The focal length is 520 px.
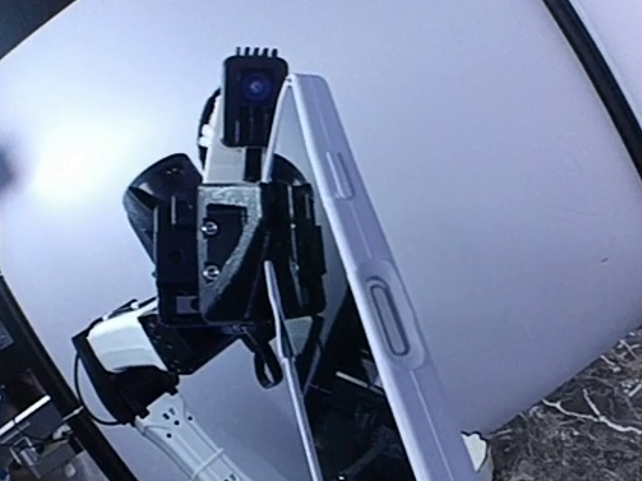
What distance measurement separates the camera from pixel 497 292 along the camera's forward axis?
2.508 feet

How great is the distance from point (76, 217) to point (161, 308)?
57.5 centimetres

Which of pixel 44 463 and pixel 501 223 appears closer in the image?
pixel 501 223

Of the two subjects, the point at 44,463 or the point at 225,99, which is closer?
the point at 225,99

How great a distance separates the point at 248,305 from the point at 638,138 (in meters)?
0.778

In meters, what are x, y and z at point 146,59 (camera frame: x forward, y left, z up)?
(0.733, 0.268, 0.275)

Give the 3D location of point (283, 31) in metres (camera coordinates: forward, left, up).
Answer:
(0.738, 0.060, 0.314)

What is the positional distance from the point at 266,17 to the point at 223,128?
547 mm

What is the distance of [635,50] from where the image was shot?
0.647 metres

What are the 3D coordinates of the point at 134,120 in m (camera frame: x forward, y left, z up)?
(0.736, 0.281, 0.181)

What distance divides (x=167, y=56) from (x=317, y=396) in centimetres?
71.4

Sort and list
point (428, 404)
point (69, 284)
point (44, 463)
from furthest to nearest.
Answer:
point (44, 463) > point (69, 284) > point (428, 404)

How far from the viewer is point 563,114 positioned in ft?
2.488

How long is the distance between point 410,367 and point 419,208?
0.677 metres

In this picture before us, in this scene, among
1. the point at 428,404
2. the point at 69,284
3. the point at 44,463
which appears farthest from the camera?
the point at 44,463

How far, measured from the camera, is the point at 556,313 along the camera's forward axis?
768 mm

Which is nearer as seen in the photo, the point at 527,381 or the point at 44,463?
the point at 527,381

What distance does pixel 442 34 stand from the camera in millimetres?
747

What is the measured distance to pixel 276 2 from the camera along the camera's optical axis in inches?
28.96

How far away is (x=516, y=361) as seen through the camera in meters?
0.768

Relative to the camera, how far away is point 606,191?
765 millimetres

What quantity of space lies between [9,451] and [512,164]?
103.8 cm

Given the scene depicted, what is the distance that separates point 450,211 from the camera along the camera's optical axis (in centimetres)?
75.8
